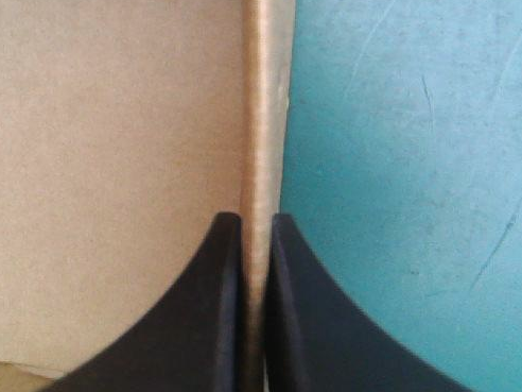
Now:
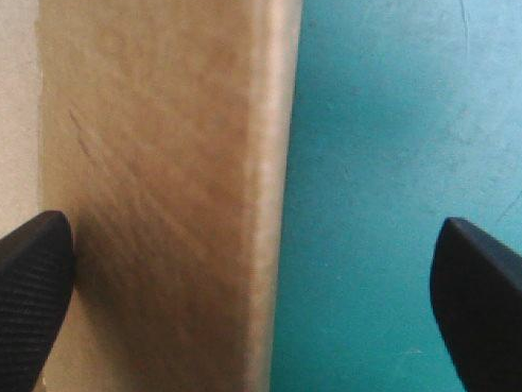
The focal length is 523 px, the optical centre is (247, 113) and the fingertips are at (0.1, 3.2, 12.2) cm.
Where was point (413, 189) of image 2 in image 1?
[396, 250]
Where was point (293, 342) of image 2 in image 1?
out of view
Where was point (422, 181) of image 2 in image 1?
[404, 241]
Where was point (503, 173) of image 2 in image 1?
[475, 234]
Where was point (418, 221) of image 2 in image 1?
[402, 283]
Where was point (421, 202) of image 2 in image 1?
[404, 263]
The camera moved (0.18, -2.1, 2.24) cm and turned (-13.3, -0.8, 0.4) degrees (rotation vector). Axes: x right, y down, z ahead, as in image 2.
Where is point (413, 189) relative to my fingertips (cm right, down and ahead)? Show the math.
In image 1: (396, 250)
Lens distortion: small
Without the rotation = (396, 250) rotated by (13.3, 0.8, -0.4) degrees = (400, 125)
Parallax in y = 125 − 189 = -64 px
Pixels from centre = 125 − 113 = 12 px
Depth = (focal length × move down − pixels from centre × move ahead) ÷ parallax = (523 × (-2.1) − 12 × 2.24) ÷ (-64) = (-1098.3 − 26.88) ÷ (-64) = -1125.18 ÷ (-64) = 17.6 cm
Right of the camera = (x − centre x) × depth ÷ focal length = (413 − 247) × 17.6 ÷ 523 = 5.6 cm
Down from the camera = (y − centre y) × depth ÷ focal length = (189 − 113) × 17.6 ÷ 523 = 2.6 cm
From the fingertips = (right, down, depth) − fingertips = (5.6, 2.6, 17.6) − (0.1, 3.2, 12.2) = (5.5, -0.6, 5.4) cm
Between the fingers? no
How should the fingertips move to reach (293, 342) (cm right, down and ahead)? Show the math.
In image 1: out of view, so can't triangulate
Estimated depth ≈ 19.6 cm
Right of the camera = (x − centre x) × depth ÷ focal length = (293 − 247) × 19.6 ÷ 523 = 1.7 cm
Down from the camera = (y − centre y) × depth ÷ focal length = (342 − 113) × 19.6 ÷ 523 = 8.6 cm
From the fingertips = (right, down, depth) − fingertips = (1.7, 8.6, 19.6) − (0.1, 3.2, 12.2) = (1.6, 5.4, 7.4) cm
Between the fingers? no
